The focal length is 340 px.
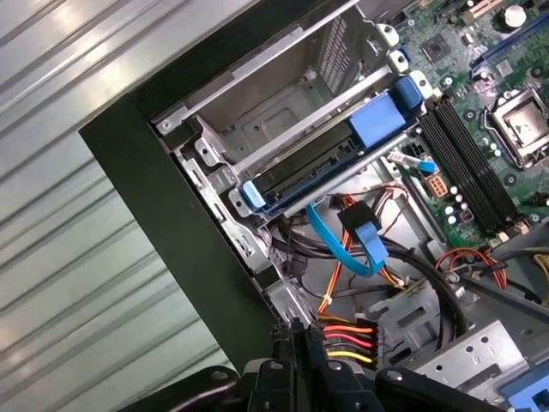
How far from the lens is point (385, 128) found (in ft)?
0.64

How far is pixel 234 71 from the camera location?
18.5cm

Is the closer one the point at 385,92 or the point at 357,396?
the point at 357,396

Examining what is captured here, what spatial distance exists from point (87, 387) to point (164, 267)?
159mm

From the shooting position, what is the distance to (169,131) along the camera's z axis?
187mm

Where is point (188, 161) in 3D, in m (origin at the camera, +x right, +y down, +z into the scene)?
(-0.047, -0.027, 0.187)

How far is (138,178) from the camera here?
7.24 inches

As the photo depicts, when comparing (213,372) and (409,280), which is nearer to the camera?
(213,372)

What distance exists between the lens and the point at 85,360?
1.203 feet

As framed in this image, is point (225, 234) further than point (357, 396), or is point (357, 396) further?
point (225, 234)

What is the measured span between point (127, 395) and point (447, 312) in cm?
33.5

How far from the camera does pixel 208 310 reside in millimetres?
186

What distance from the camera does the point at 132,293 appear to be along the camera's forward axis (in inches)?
14.30

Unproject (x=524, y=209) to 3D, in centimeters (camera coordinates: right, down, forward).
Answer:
(24.8, 0.0, 33.2)

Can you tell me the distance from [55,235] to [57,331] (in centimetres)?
10.5

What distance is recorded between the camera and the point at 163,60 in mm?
351

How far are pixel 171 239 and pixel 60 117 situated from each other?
270mm
